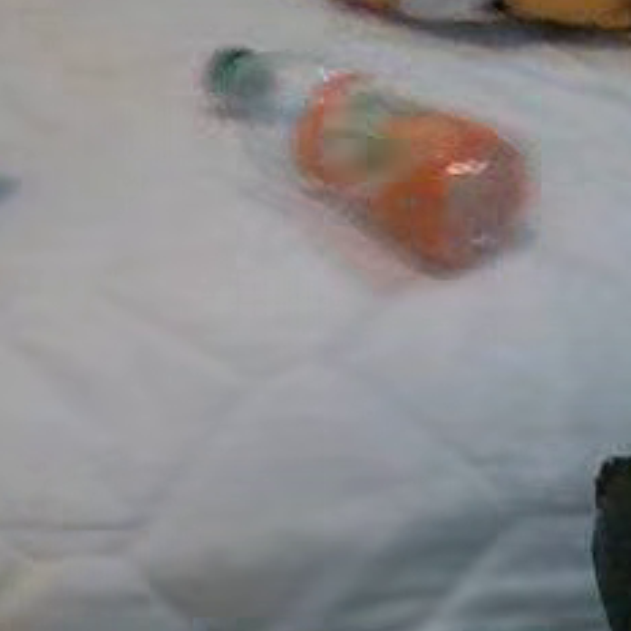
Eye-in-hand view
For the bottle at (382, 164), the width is 5.7 cm.
